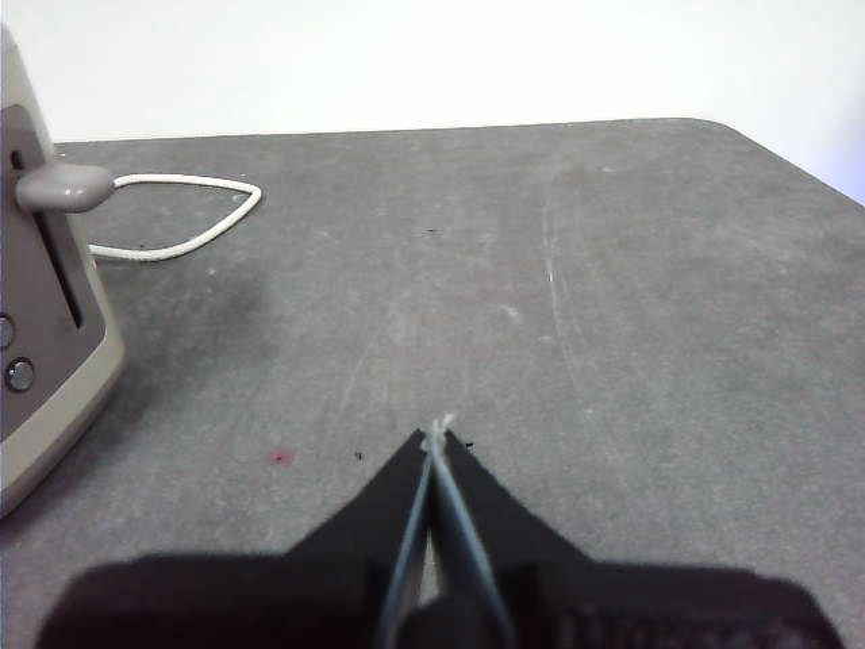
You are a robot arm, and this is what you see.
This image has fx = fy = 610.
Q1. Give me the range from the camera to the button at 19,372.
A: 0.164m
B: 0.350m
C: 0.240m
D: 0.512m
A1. C

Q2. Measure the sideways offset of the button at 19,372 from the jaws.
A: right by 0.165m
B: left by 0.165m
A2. B

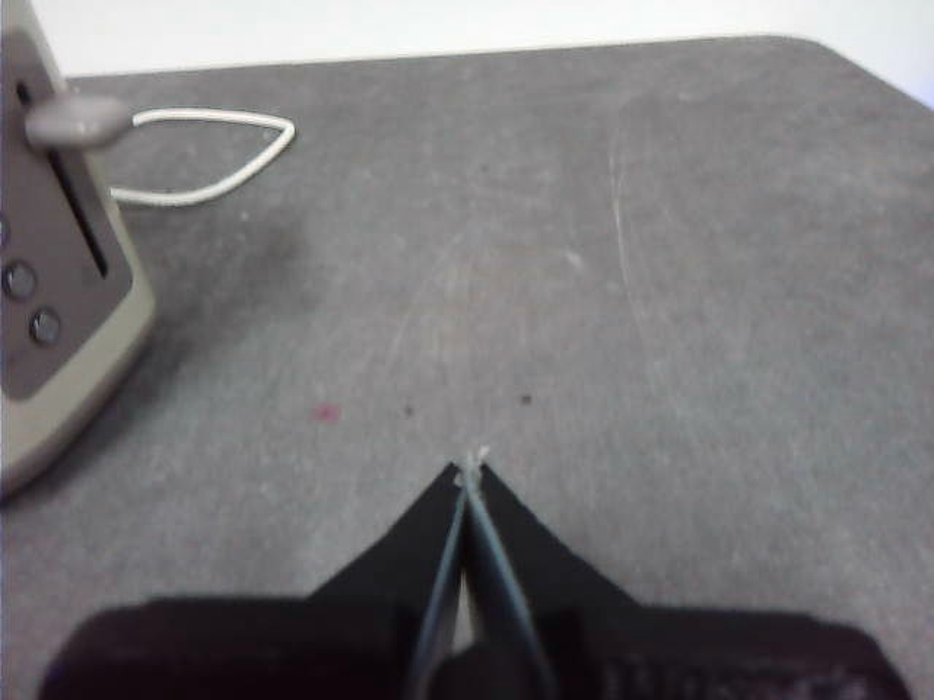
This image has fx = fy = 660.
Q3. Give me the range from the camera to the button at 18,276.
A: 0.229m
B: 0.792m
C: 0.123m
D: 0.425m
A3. A

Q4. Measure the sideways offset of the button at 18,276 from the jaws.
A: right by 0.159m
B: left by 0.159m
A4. B

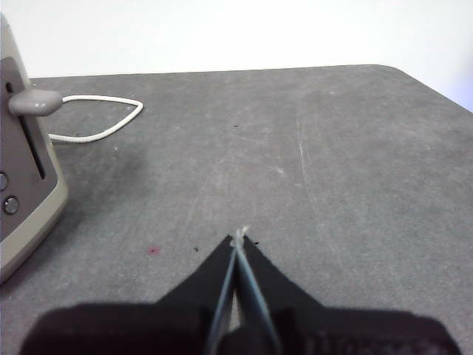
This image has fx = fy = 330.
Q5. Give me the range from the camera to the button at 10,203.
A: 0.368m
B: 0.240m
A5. B

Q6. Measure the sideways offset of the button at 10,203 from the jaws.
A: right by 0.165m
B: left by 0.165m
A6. B

